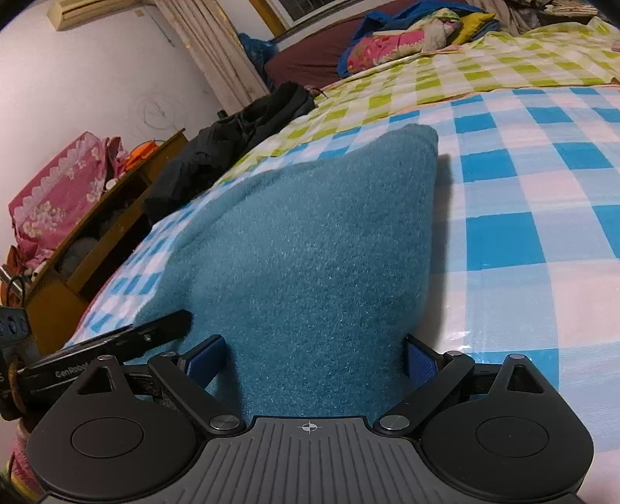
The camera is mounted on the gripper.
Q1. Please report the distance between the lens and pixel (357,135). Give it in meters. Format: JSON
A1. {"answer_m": 0.439}

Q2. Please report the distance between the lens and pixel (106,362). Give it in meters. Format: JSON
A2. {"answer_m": 0.069}

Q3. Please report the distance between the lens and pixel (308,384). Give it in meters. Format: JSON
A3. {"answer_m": 0.107}

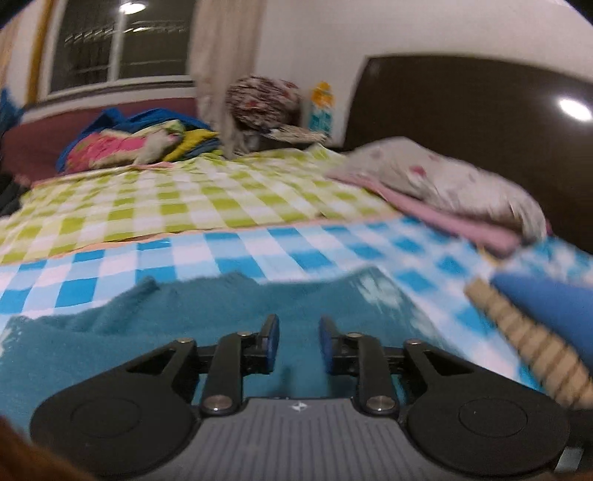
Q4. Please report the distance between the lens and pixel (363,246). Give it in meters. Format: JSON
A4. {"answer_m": 0.477}

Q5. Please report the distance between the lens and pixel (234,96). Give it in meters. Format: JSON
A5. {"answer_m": 1.577}

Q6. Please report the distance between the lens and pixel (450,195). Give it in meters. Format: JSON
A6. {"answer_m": 0.587}

